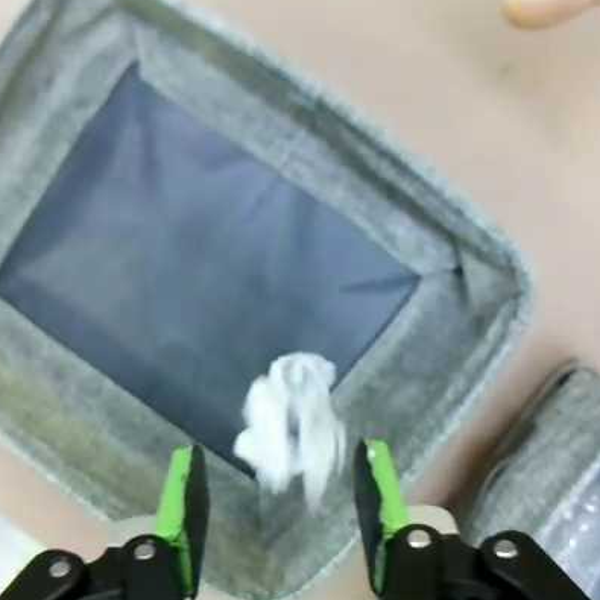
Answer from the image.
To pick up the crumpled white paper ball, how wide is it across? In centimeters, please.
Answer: Roughly 6.2cm.
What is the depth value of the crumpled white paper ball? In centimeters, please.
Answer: 29.8cm.
